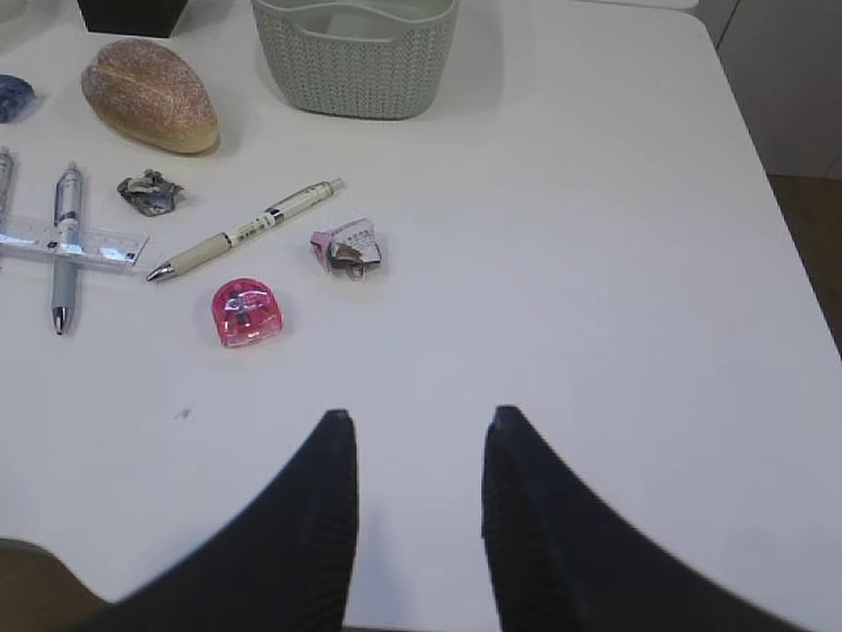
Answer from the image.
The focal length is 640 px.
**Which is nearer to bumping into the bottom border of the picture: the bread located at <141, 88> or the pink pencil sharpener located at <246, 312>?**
The pink pencil sharpener.

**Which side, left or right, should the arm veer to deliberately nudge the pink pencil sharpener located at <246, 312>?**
Left.

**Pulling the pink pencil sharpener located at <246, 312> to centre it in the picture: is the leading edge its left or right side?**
Right.

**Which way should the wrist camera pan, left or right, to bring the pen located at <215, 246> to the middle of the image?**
Left.

